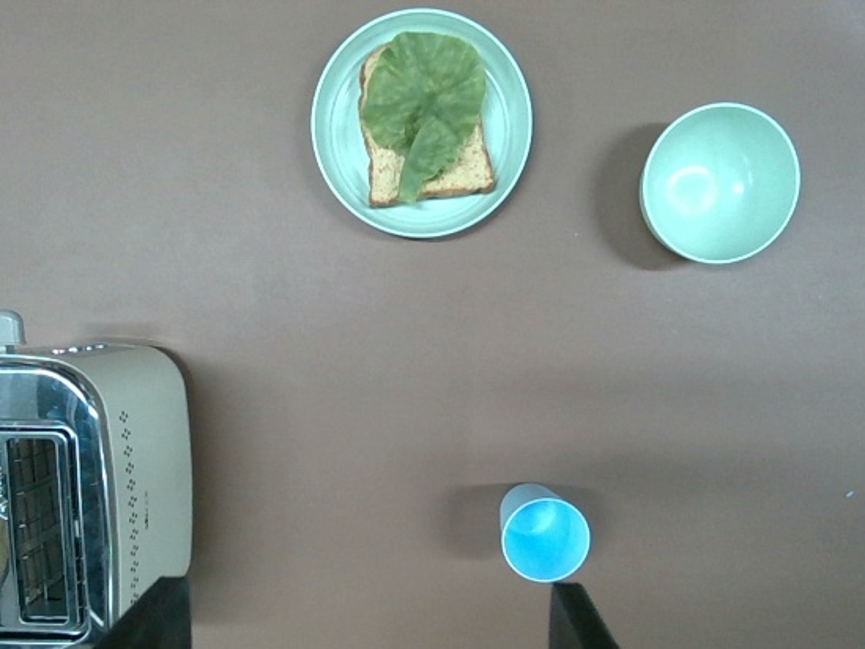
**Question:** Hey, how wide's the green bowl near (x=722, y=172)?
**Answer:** 131 millimetres.

